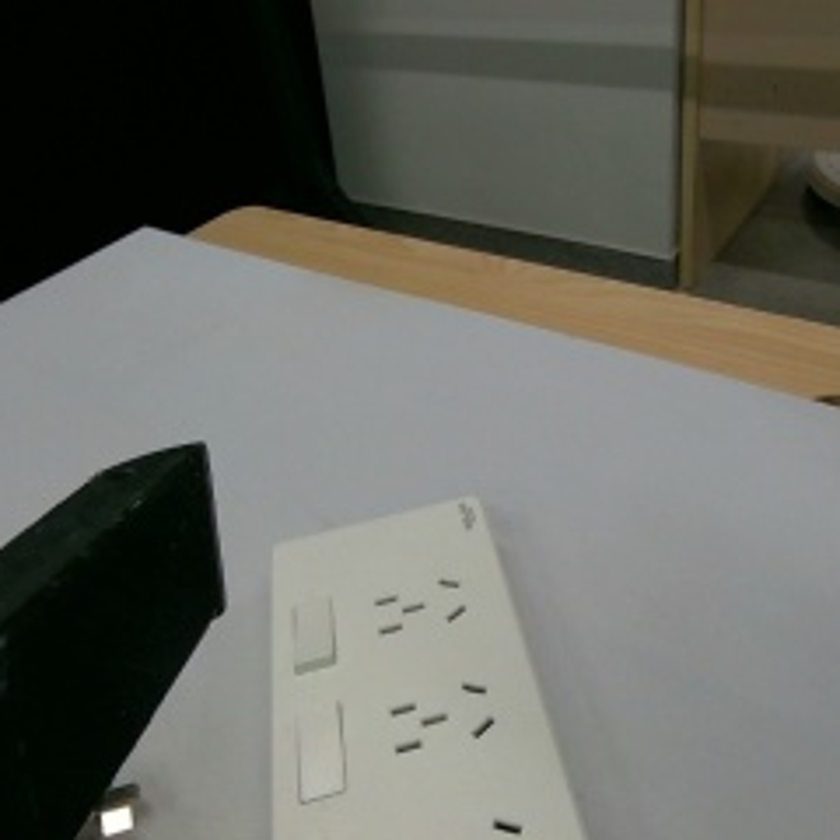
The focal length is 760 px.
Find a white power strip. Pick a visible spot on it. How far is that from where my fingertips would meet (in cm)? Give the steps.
Where the fingertips would meet: pixel (559, 463), depth ≈ 11.2 cm
White power strip: pixel (414, 747), depth ≈ 22.9 cm
Forward = object depth - fingertip depth = 22.9 - 11.2 = 11.7 cm
Right of the fingertips ≈ -3.4 cm
Down from the fingertips ≈ 9.2 cm
Straight-line distance = sqrt(forward^2 + right^2 + down^2) = sqrt(11.7^2 + (-3.4)^2 + 9.2^2) = 15.3 cm
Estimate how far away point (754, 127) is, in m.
1.339
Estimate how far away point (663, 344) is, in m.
0.449
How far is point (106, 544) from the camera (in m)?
0.072
